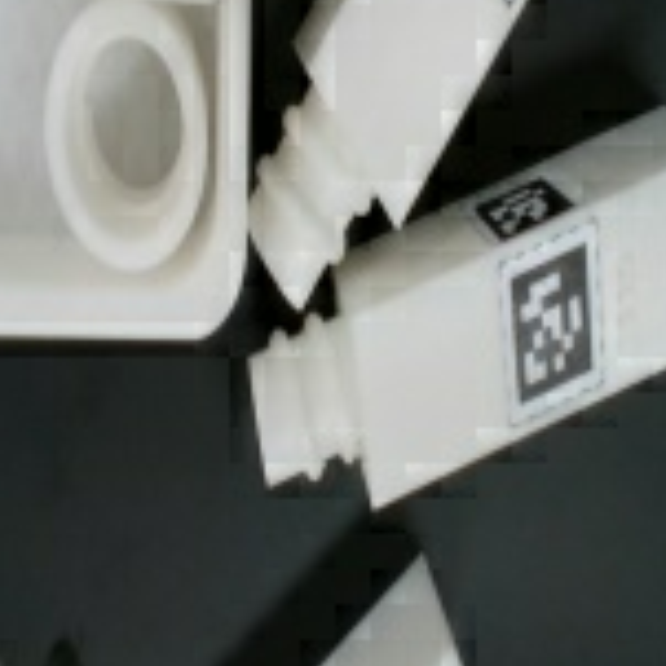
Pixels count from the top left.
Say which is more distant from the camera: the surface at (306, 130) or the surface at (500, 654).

The surface at (500, 654).

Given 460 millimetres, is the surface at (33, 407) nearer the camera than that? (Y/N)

Y.

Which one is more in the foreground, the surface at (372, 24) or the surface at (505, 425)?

The surface at (372, 24).

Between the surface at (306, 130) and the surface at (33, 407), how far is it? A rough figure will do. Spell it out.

Eighty-five millimetres.

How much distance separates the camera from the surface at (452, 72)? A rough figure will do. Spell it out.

One hundred sixty millimetres.

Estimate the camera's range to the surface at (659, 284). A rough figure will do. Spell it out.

One hundred eighty millimetres.

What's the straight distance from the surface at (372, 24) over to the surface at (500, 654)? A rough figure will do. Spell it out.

One hundred thirty-one millimetres.

